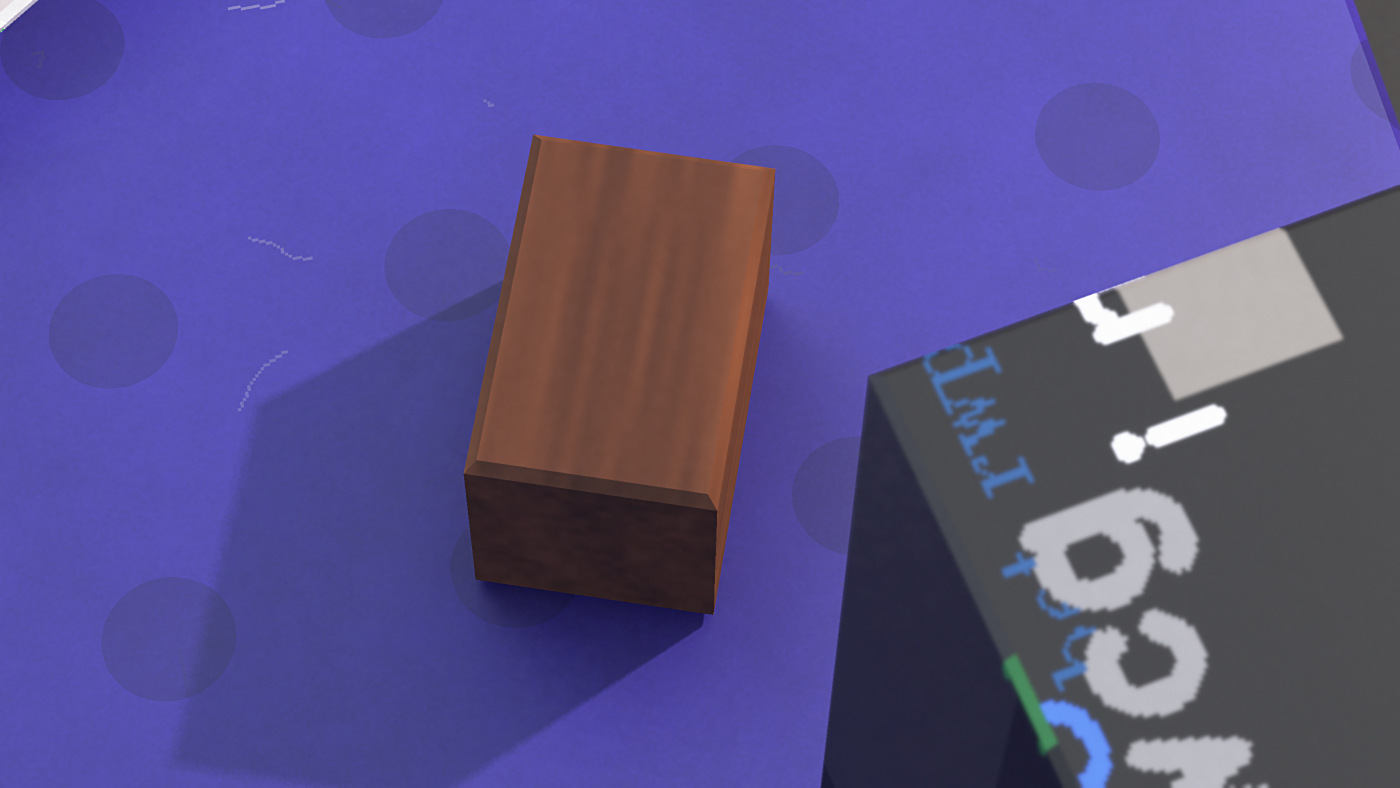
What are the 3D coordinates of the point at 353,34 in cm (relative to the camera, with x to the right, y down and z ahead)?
(-5.2, -5.3, 53.8)

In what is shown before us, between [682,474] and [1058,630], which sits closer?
[1058,630]

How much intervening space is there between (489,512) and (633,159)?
2.03 inches

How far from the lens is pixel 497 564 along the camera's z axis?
0.492 m

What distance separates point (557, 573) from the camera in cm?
49.1

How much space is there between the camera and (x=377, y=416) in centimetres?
51.0

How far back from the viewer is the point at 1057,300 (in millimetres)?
519

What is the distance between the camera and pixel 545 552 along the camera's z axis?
48.5 centimetres

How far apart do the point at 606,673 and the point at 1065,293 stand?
0.088 m

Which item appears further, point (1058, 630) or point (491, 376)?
point (491, 376)

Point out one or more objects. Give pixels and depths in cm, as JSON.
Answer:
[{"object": "block", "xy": [620, 374], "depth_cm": 47.2}]

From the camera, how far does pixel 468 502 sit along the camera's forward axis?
0.475 m

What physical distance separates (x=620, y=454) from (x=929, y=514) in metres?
0.213

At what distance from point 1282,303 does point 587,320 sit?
8.75 inches

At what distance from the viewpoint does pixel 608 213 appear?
482 millimetres

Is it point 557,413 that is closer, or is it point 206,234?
point 557,413

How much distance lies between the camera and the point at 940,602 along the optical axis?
10.27 inches

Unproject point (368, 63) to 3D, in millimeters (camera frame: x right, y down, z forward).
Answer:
(-49, -49, 536)
